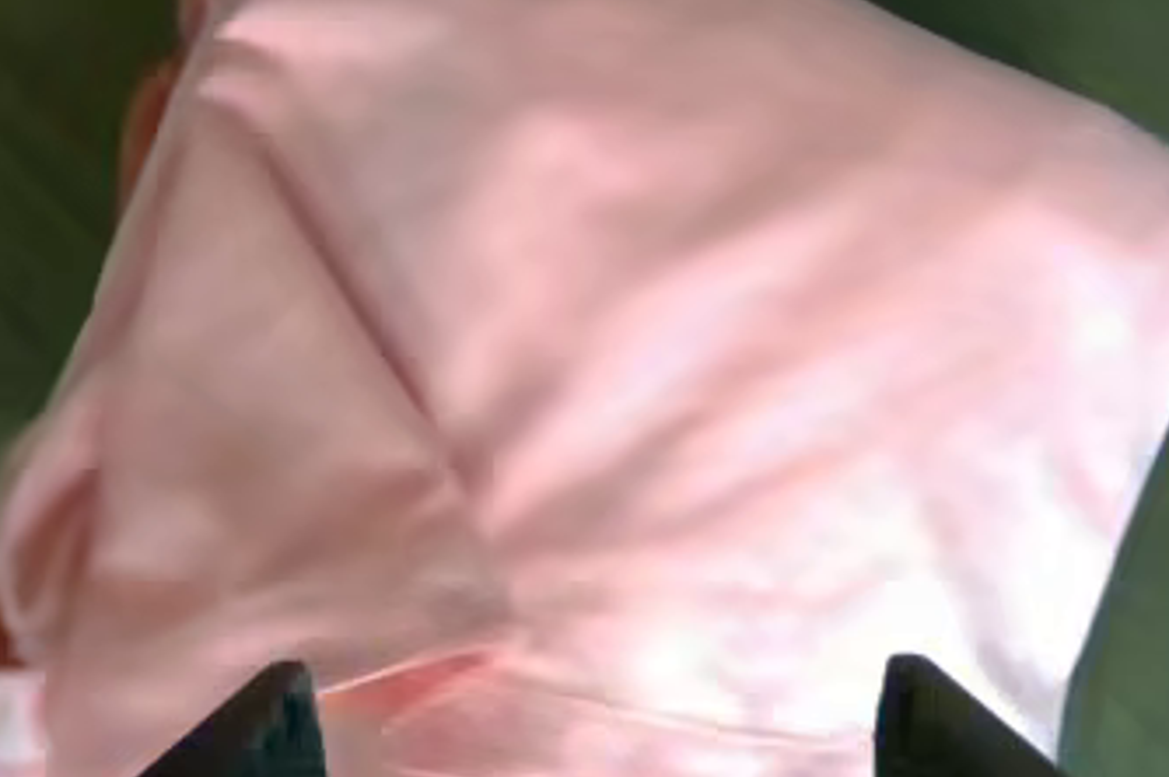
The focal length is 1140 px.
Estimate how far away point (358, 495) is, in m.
0.203
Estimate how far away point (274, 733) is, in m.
0.082
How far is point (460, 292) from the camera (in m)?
0.208
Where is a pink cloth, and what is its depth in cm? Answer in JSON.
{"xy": [663, 313], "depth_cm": 21.2}
